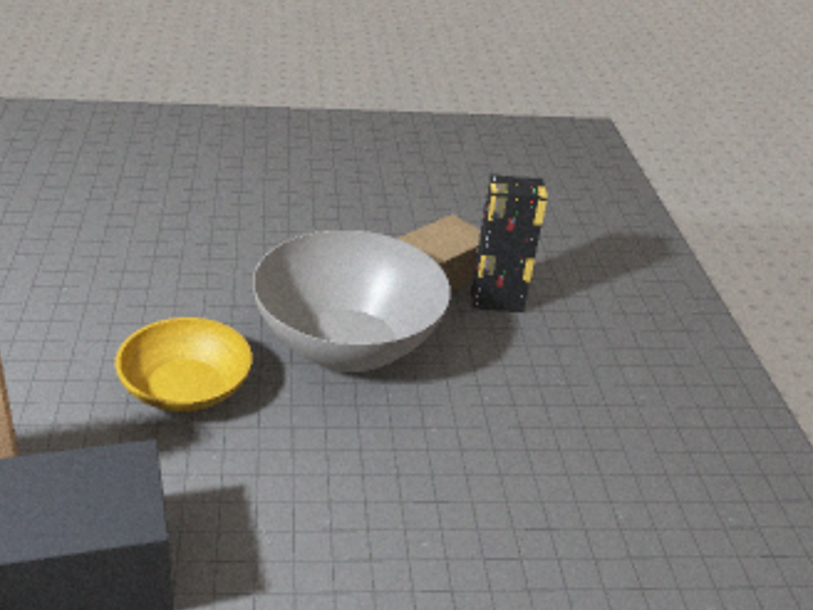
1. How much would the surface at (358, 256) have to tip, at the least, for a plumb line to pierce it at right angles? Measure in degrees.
62
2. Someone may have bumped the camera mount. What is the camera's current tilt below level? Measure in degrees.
36
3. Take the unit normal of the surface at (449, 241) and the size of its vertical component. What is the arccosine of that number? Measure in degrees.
1
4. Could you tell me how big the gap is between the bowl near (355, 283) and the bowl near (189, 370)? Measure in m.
0.02
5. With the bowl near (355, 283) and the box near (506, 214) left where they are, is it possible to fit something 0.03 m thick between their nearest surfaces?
yes
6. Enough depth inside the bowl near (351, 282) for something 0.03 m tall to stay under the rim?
yes
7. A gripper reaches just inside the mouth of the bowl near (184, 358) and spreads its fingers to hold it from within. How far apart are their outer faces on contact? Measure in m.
0.10
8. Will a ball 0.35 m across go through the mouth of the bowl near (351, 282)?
no
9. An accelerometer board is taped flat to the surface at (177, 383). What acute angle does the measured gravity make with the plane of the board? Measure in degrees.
90
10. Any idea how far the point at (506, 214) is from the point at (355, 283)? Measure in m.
0.15
